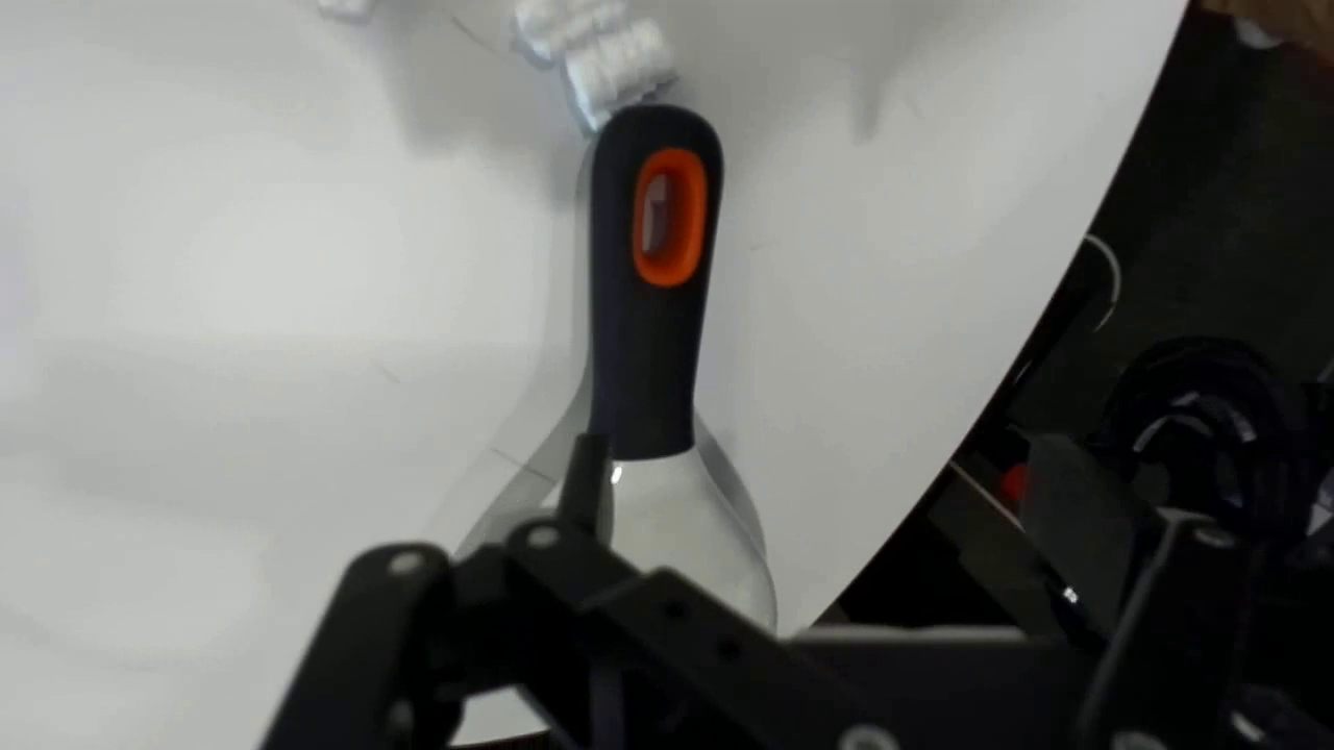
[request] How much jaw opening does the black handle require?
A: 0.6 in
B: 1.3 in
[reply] B
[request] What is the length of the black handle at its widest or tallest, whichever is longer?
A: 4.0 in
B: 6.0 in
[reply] A
